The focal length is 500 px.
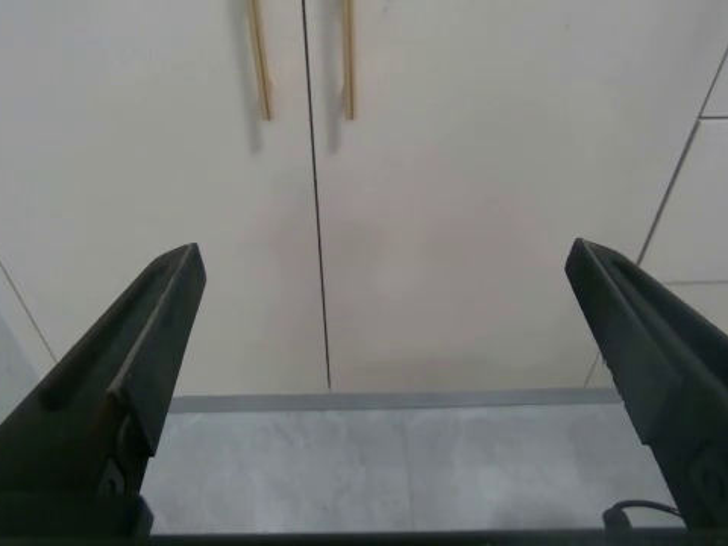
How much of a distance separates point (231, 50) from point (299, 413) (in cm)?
61.6

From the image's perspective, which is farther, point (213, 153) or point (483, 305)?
point (483, 305)

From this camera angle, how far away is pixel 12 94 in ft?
1.560

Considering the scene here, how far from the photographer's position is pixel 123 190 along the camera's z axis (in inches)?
21.46

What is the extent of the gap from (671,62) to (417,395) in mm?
601

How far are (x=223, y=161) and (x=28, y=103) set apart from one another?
0.646 ft

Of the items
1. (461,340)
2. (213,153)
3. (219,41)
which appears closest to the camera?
(219,41)

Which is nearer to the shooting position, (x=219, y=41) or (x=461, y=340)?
(x=219, y=41)

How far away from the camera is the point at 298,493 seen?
76.1cm

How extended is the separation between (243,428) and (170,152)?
1.691 ft

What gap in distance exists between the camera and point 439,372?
76.4 cm

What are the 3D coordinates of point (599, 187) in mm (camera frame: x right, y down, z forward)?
(271, -99, 575)

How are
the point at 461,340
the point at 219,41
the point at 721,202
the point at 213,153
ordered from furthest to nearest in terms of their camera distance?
the point at 461,340
the point at 721,202
the point at 213,153
the point at 219,41

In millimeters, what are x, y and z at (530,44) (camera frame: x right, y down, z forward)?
(157, -217, 473)

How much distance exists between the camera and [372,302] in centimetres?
66.7

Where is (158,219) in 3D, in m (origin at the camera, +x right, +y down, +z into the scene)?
(-0.242, -0.063, 0.571)

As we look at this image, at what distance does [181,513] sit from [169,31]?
2.170 ft

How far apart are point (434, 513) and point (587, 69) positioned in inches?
24.60

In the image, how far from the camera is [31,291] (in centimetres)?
62.8

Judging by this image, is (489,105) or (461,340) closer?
(489,105)

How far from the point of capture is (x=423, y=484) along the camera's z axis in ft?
2.538

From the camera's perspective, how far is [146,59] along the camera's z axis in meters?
0.462

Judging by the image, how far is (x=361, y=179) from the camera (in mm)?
552
